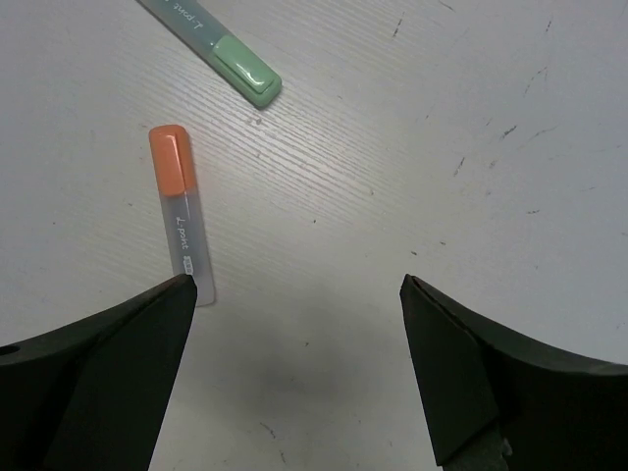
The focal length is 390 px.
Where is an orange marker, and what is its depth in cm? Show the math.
Pixel: (171, 147)
Edge pixels: (164, 218), (202, 212)
Apparent size = √((202 - 164)² + (218 - 212)²) = 38 px
True size ≈ 2.4 cm
Distance from the camera = focal length × true size / apparent size = 390 × 2.4 / 38 = 24.6 cm
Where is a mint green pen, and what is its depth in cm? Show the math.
Pixel: (186, 19)
Edge pixels: (200, 55), (225, 28)
Apparent size = √((225 - 200)² + (55 - 28)²) = 37 px
True size ≈ 2.4 cm
Distance from the camera = focal length × true size / apparent size = 390 × 2.4 / 37 = 25.3 cm
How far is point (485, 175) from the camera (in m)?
0.272
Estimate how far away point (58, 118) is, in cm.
24.8
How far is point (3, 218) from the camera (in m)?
0.249
